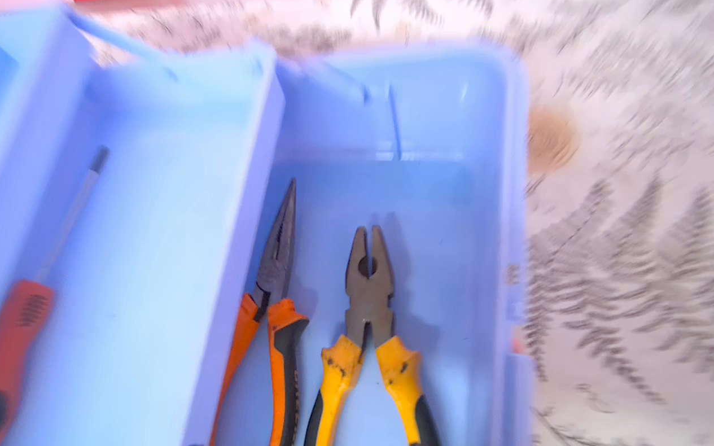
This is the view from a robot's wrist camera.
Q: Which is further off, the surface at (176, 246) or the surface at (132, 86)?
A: The farther one is the surface at (132, 86).
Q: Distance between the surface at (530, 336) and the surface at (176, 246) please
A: Close to 171mm.
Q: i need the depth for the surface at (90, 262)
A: Approximately 165mm.
